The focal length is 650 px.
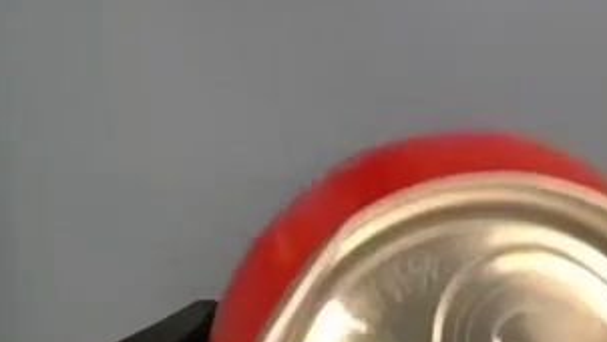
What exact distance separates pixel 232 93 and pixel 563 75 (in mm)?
98

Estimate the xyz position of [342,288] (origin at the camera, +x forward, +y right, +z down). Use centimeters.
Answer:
(7.7, 0.5, 1.4)

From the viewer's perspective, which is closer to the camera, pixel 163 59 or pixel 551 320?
pixel 551 320

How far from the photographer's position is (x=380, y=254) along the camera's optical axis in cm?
7.6

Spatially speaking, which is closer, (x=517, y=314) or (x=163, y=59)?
(x=517, y=314)

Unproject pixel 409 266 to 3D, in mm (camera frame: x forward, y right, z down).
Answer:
(76, 13, 11)

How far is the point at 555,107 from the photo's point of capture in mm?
188

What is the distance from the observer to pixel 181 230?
0.624ft

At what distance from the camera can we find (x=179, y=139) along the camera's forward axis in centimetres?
19.2

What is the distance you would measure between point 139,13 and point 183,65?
19mm

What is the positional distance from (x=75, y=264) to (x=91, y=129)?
0.04 meters

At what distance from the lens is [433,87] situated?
0.623ft

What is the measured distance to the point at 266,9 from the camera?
0.637 ft

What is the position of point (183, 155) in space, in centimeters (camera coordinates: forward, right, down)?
(19.2, -3.3, -0.4)

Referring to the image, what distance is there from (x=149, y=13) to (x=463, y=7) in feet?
0.30

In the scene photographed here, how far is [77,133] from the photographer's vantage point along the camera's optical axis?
0.19 m

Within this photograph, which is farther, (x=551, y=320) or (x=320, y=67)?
(x=320, y=67)

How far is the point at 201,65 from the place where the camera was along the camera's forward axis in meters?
0.19

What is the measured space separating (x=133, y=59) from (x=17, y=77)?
3.3cm

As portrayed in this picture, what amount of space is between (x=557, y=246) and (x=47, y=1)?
0.17 meters

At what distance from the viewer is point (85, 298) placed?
0.19 m
